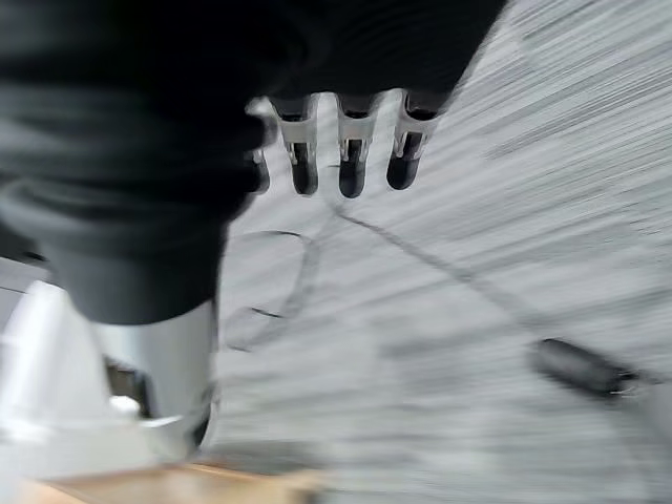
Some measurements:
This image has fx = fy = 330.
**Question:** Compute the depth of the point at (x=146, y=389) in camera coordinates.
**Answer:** 16.6 centimeters.

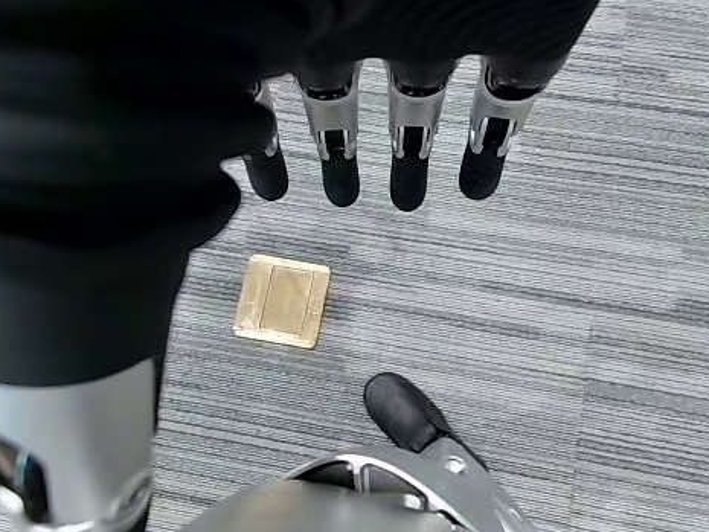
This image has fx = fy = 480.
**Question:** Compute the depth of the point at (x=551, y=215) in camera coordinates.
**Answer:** 61.2 centimeters.

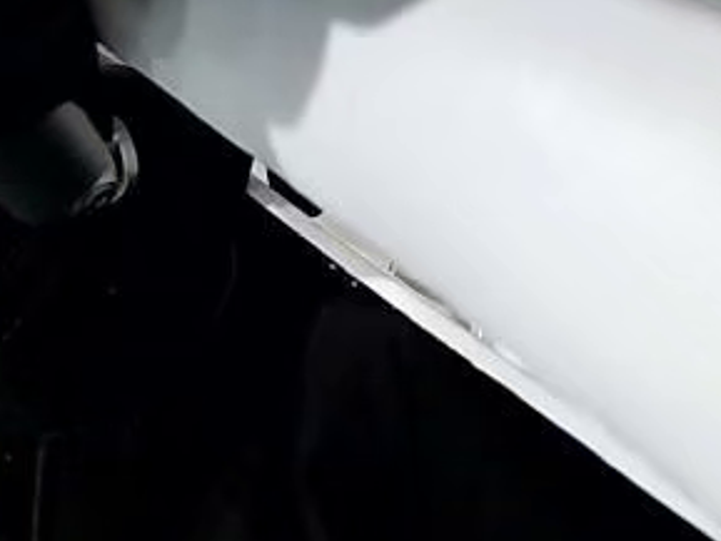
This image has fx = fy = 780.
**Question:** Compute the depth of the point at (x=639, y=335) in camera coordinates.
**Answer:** 5.4 centimeters.

